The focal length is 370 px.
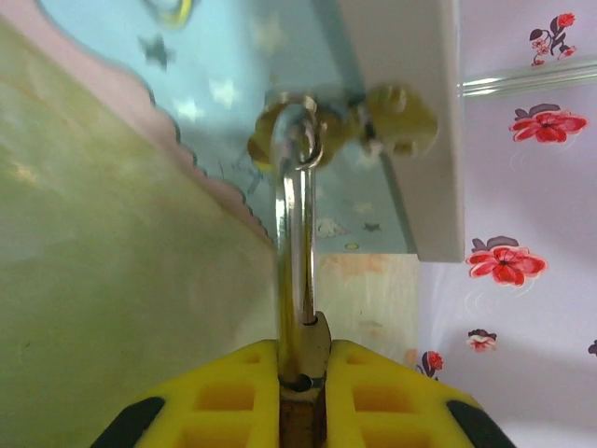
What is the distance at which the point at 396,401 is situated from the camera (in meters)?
0.070

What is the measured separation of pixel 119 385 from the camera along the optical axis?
8.7 centimetres

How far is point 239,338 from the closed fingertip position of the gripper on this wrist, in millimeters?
45

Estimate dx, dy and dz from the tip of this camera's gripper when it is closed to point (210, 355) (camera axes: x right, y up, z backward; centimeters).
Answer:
(-2.9, -1.2, -2.2)

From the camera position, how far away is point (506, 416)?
0.555m

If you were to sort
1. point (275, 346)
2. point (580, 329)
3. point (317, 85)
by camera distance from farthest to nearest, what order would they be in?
point (580, 329) > point (275, 346) > point (317, 85)

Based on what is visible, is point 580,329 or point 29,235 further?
point 580,329

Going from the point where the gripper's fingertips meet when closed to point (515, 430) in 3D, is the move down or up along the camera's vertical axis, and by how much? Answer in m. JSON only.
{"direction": "down", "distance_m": 0.281}

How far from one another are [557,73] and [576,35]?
71 mm

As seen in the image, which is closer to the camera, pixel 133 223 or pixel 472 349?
pixel 133 223

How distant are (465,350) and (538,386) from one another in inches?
4.33

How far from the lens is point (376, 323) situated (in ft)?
1.068

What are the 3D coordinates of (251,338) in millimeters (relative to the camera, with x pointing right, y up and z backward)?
(-18, -44, -140)

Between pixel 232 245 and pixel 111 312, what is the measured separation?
51 millimetres

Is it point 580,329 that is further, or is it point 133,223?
point 580,329

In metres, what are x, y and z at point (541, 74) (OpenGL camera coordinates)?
(0.463, 0.285, -0.691)

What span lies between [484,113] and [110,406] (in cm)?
81.5

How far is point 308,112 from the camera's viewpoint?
6.7 centimetres

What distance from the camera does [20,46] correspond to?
0.224ft

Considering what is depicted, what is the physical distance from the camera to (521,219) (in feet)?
2.103

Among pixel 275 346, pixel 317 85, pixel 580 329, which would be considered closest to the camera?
pixel 317 85

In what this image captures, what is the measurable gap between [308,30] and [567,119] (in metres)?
0.804

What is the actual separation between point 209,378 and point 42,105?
6.3 cm

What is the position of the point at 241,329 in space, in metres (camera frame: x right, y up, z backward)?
(-0.021, -0.038, -0.134)

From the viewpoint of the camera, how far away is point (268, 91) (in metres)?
0.066

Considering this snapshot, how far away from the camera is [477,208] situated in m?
0.679

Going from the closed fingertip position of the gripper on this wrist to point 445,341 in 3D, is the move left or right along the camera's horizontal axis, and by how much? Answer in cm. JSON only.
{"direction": "right", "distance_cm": 25.0}
